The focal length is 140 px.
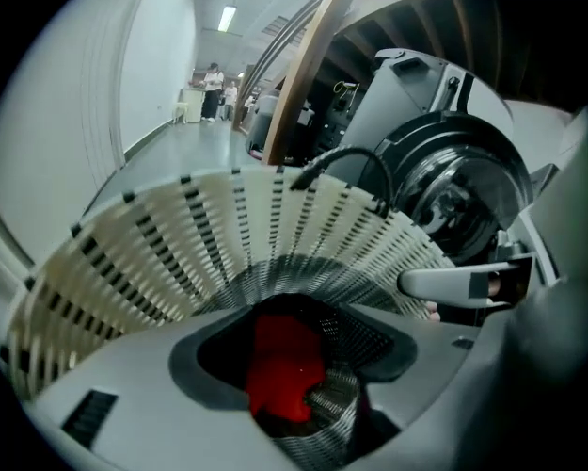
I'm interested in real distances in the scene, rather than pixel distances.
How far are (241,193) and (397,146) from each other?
31.4 cm

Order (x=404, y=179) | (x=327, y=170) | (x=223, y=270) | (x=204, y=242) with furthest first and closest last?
(x=327, y=170), (x=404, y=179), (x=223, y=270), (x=204, y=242)

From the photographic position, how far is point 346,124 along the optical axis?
1069 mm

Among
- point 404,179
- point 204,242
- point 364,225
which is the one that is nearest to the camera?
point 204,242

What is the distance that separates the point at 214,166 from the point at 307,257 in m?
1.173

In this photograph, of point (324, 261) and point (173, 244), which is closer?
point (173, 244)

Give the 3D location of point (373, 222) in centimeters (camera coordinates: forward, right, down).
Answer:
(19.0, 11.5, -1.9)

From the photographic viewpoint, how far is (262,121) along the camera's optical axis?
109.8 cm

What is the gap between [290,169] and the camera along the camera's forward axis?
0.425 feet

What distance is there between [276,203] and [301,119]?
149.7 centimetres

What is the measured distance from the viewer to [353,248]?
0.226 metres

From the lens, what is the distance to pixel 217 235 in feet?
0.401

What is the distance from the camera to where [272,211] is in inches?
5.98

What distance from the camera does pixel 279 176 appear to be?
0.128 m

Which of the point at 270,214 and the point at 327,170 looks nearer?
the point at 270,214

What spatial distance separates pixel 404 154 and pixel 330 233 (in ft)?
0.762

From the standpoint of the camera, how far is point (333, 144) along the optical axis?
48.35 inches

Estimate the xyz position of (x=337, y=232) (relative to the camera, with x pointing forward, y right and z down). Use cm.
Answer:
(20.5, 6.4, -0.5)

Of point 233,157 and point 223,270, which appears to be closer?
point 223,270

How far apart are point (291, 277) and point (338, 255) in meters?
0.104

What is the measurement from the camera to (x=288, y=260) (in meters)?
0.237

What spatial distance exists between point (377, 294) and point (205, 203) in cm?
32.7

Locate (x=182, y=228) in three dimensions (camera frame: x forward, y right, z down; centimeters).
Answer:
(9.2, -8.5, -0.6)
